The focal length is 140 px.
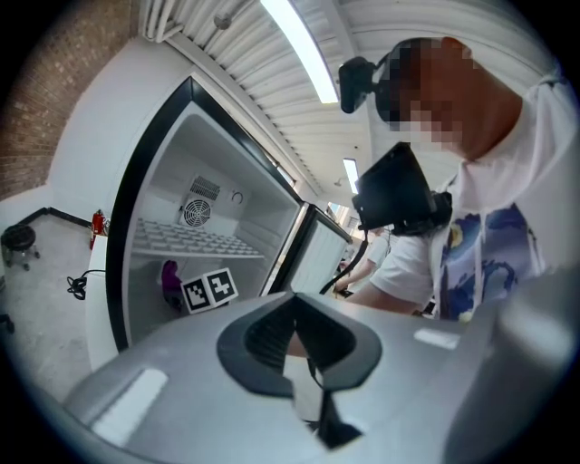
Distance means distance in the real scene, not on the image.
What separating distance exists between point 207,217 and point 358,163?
2.74 m

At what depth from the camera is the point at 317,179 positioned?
3.92 meters

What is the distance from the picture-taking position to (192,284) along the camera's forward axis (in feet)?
0.68

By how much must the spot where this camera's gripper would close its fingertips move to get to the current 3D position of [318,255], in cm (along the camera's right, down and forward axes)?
(9.2, 5.4, 38.3)

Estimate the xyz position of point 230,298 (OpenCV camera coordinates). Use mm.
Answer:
(-119, 142, 236)

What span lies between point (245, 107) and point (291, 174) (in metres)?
2.14

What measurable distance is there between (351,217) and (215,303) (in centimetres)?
411.4

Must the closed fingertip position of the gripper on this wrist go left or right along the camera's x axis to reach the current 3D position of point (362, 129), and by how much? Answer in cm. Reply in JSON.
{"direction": "right", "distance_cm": 85.8}

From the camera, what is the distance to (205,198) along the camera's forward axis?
1.089 feet

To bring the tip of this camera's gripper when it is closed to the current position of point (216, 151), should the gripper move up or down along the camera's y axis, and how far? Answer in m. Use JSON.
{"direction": "up", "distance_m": 0.178}

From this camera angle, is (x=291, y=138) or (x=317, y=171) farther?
(x=317, y=171)

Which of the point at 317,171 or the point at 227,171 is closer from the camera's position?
the point at 227,171

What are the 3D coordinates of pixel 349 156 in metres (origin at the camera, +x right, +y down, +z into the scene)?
(1.072, -1.298, 2.259)

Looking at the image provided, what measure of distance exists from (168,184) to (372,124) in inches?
80.17

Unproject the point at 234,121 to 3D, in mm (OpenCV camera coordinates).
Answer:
(-71, -130, 138)

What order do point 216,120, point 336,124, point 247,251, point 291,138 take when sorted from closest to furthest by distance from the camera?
point 216,120 < point 247,251 < point 336,124 < point 291,138

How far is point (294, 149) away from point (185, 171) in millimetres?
3061

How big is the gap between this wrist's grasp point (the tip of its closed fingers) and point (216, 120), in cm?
19.9

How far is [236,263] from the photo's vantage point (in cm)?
44.0

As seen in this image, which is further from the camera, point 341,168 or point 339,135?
point 341,168

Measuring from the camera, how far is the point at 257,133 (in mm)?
2328

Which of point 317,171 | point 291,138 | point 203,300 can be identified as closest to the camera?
point 203,300

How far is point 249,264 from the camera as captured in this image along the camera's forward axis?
16.48 inches

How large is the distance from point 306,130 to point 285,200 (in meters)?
2.37

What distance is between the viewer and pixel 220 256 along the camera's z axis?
260 millimetres

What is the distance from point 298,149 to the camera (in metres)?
2.82

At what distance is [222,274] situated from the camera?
248mm
